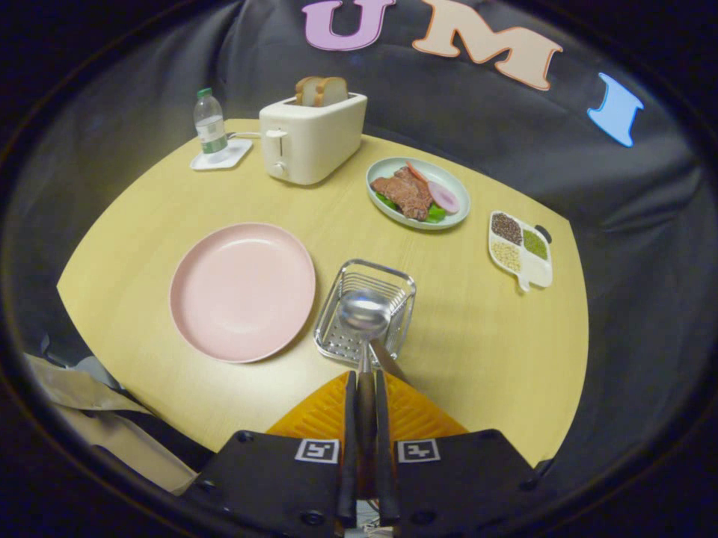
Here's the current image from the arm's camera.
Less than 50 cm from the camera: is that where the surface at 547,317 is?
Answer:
Yes
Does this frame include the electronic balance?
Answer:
No
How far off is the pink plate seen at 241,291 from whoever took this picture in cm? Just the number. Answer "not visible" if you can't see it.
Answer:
30.9
